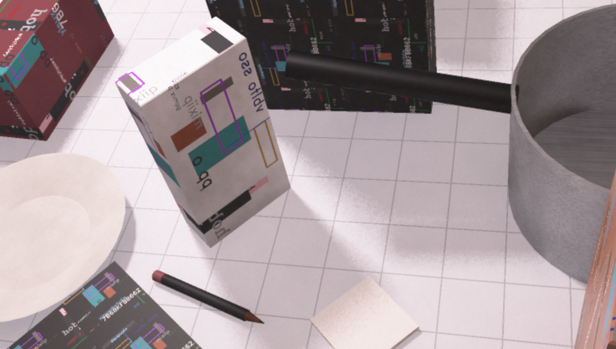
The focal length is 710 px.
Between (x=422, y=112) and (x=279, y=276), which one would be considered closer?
(x=279, y=276)

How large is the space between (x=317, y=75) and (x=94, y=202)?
0.856ft

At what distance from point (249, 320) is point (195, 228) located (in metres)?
0.102

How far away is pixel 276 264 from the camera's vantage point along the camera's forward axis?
594mm

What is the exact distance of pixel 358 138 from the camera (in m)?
0.669

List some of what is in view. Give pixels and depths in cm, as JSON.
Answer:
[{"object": "plate", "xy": [32, 235], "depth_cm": 65.5}, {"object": "box", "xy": [207, 129], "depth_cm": 53.7}, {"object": "pen", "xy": [204, 296], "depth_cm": 57.4}]

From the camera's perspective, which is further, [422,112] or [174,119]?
[422,112]

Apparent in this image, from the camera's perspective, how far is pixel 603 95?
625 millimetres

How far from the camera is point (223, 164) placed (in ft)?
1.867

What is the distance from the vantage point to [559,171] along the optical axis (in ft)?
1.535

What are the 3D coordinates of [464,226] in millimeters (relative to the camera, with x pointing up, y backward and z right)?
(-43, -587, 129)

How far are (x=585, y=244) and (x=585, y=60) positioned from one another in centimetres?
17.5

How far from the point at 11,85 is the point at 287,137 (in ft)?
0.881

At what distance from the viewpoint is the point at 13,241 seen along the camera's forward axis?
65.4 cm

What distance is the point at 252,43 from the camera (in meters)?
0.648

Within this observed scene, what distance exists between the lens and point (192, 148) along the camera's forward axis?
537mm

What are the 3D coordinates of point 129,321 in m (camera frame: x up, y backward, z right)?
(-0.113, -0.546, -0.137)
